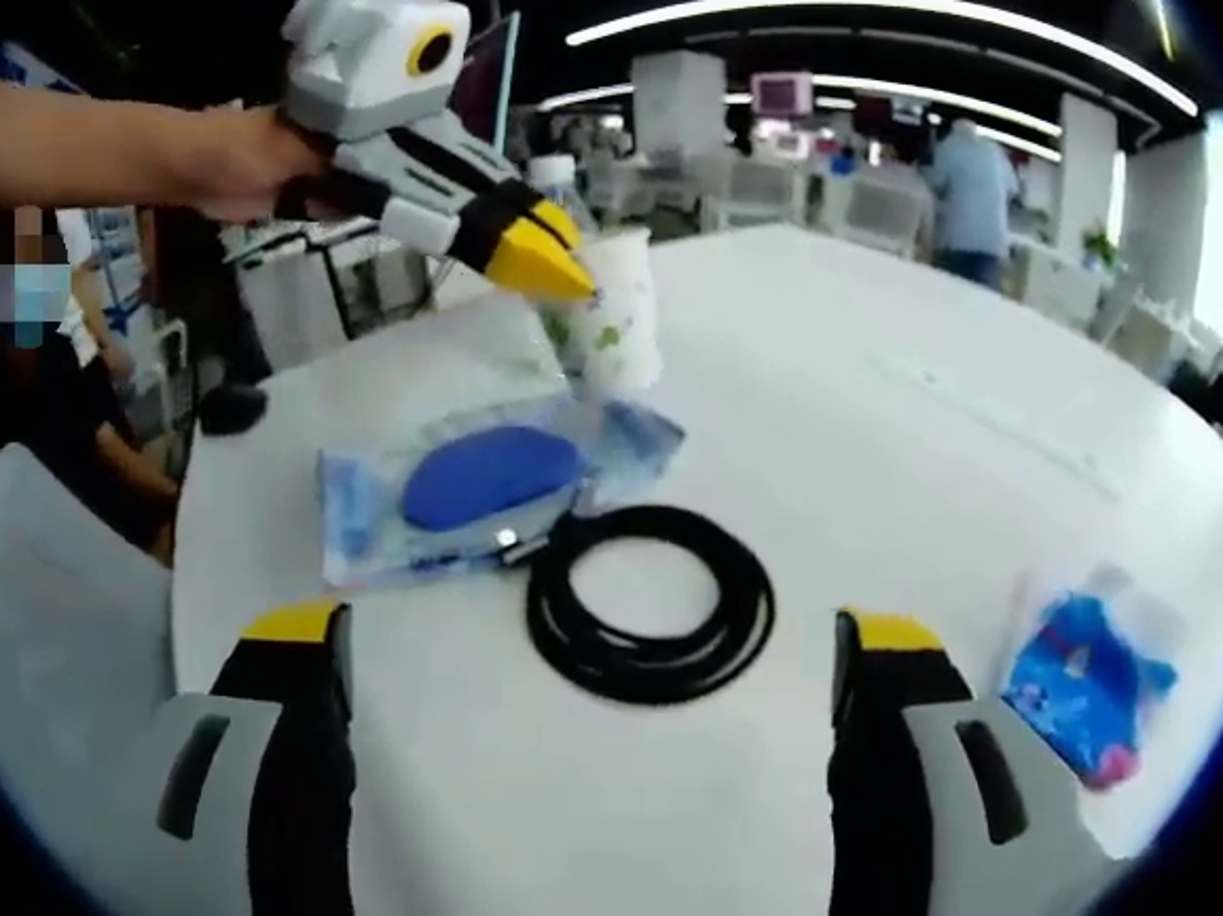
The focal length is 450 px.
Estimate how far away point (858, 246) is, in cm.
78.6
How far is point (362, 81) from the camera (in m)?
0.124
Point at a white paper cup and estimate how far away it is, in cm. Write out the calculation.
Location: (604, 335)
Endpoints: (543, 320), (655, 309)
Size in pixels = √((655 - 543)² + (320 - 309)²) = 113 px
Physical size ≈ 5.6 cm
Depth = focal length · physical size / size in pixels = 450 · 5.6 / 113 = 22.3 cm
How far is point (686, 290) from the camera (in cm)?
53.9
